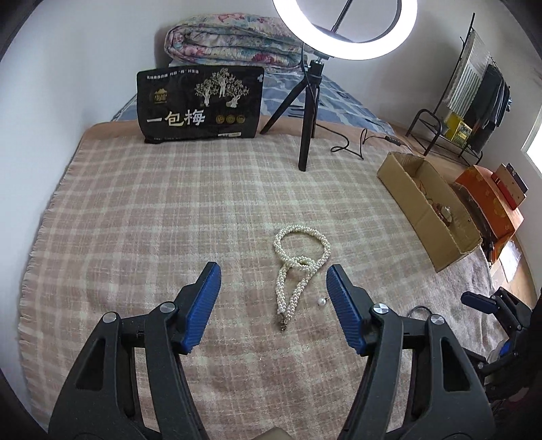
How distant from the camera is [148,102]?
0.943 feet

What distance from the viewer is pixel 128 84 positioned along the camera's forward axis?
49.1 centimetres

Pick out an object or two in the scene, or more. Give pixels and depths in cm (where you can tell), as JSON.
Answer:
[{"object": "loose pearl bead", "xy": [320, 302], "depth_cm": 21.5}, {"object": "black snack bag", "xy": [200, 103], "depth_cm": 32.5}, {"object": "checked blanket", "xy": [152, 216], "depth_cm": 24.5}, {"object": "pearl necklace", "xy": [298, 267]}, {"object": "ring light", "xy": [345, 30]}]

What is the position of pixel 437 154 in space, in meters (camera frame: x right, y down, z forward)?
(1.778, -0.628, 1.655)

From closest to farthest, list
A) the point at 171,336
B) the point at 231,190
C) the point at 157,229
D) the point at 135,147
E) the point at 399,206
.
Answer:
the point at 171,336 → the point at 157,229 → the point at 231,190 → the point at 135,147 → the point at 399,206

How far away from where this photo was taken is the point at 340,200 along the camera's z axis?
33.6 cm

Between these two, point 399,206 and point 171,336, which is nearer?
point 171,336

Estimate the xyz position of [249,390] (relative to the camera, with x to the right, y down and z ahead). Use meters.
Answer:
(-0.022, 0.170, 0.146)

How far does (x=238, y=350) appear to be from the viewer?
171mm

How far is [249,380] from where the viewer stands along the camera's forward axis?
0.502 feet

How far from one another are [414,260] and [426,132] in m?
2.44

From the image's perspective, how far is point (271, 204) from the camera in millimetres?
301

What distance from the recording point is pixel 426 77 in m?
1.33

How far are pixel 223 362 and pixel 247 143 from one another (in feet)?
1.20

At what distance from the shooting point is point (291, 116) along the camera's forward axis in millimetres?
559

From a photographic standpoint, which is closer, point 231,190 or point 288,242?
point 288,242

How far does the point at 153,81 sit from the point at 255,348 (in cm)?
42.3

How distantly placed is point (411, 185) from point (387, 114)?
192.6 centimetres
